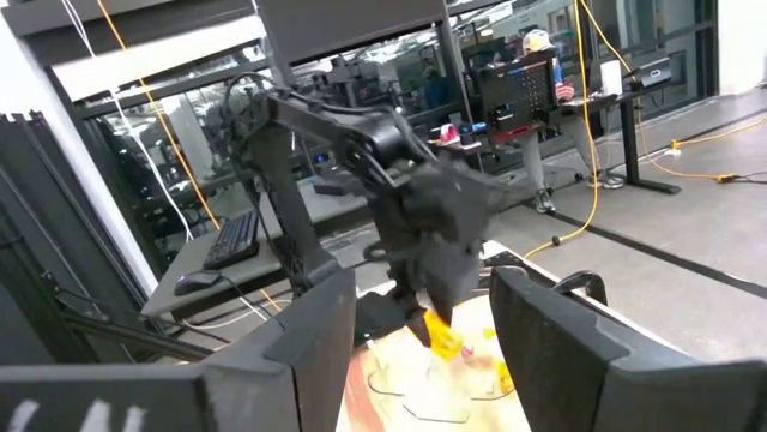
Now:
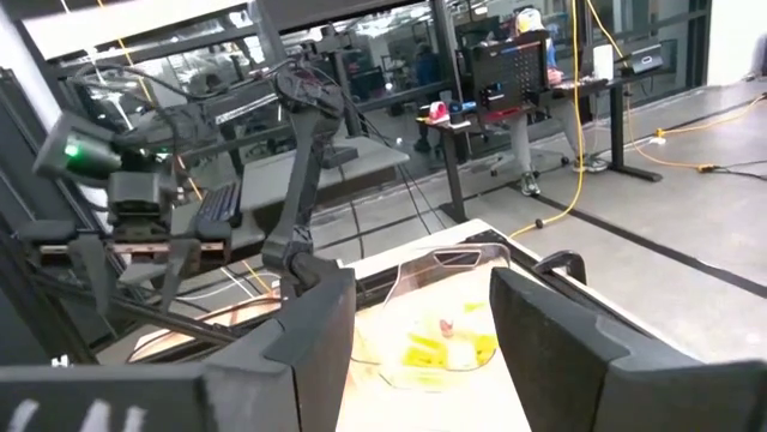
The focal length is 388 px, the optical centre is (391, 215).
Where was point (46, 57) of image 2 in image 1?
[73, 98]
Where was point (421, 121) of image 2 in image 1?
[431, 144]
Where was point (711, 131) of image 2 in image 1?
[728, 140]
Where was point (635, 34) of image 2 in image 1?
[642, 47]
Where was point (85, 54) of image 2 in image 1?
[109, 94]
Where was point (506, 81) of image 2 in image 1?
[514, 100]
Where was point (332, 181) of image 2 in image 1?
[346, 207]
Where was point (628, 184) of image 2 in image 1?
[645, 197]
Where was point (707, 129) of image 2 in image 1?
[724, 138]
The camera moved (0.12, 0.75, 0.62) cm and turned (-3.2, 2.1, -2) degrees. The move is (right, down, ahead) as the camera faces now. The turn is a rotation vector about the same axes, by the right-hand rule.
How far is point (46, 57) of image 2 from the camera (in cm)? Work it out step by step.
In image 1: (73, 98)
Lens distortion: small
With the camera's turn undone = (73, 98) rotated by (3.2, -2.1, 2) degrees = (47, 58)
Parallax in x = 47 - 46 = 1 px, too small to triangulate
Estimated depth ~ 282.3 cm
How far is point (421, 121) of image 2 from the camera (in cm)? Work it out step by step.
In image 1: (431, 144)
Lens distortion: small
With the camera's turn undone = (431, 144) rotated by (3.2, -2.1, 2) degrees = (420, 123)
Parallax in y = 123 - 121 = 2 px, too small to triangulate
Estimated depth ~ 271.7 cm
